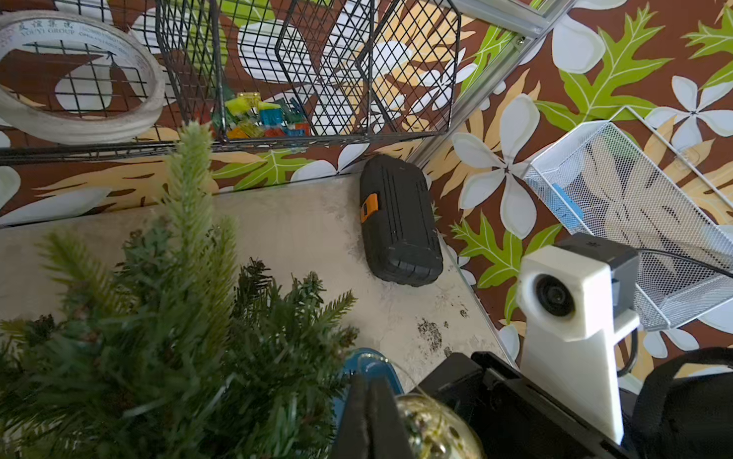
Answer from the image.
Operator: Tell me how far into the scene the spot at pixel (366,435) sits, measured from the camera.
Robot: I'd estimate 75 mm.
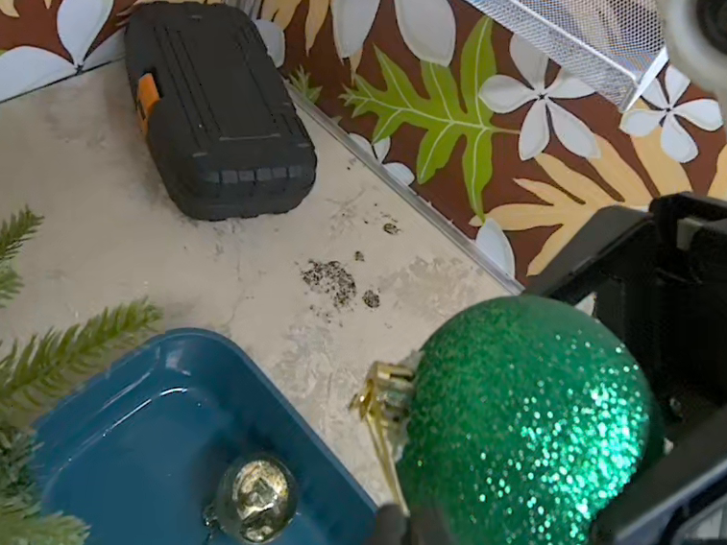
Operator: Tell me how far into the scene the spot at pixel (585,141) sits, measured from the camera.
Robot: I'd estimate 655 mm.
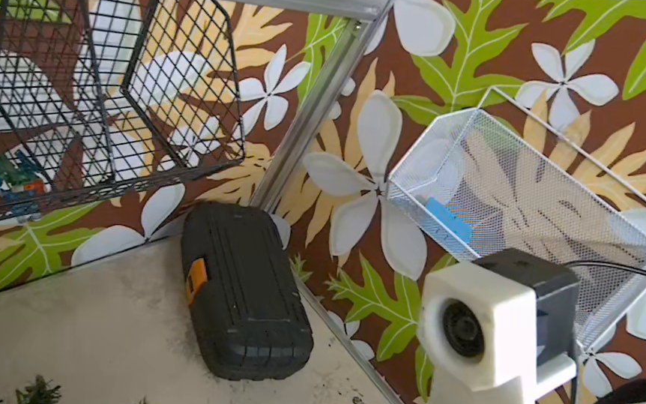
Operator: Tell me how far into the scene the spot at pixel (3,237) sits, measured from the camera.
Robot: I'd estimate 524 mm.
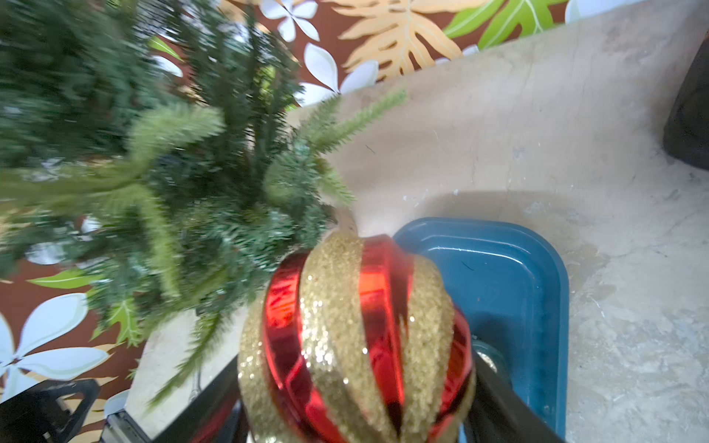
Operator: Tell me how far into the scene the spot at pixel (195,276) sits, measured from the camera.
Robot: I'd estimate 196 mm.
